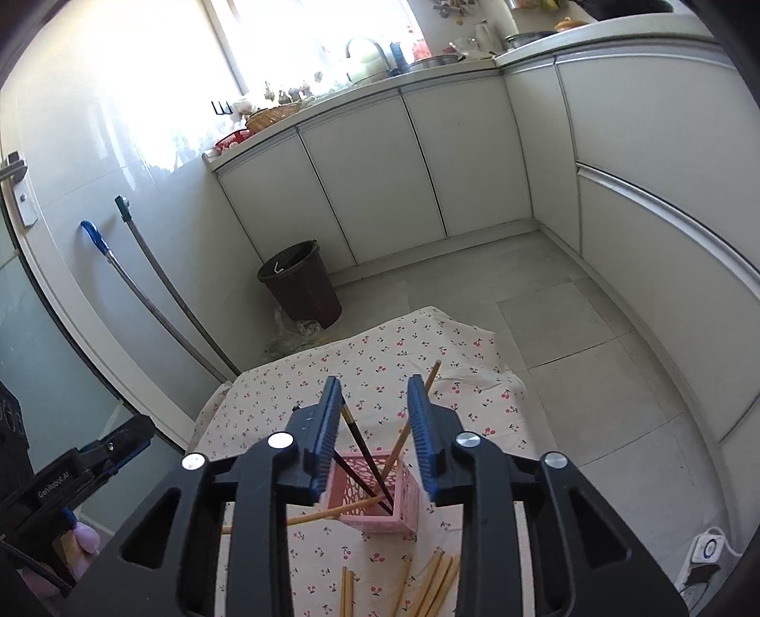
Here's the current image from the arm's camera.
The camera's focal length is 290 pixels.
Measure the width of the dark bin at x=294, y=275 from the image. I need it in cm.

~21.0 centimeters

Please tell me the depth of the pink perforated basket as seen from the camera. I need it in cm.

~21.8 centimeters

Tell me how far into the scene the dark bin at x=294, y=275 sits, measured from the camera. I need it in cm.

~97.7 centimeters

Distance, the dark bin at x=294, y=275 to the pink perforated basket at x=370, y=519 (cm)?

~86.8 centimeters

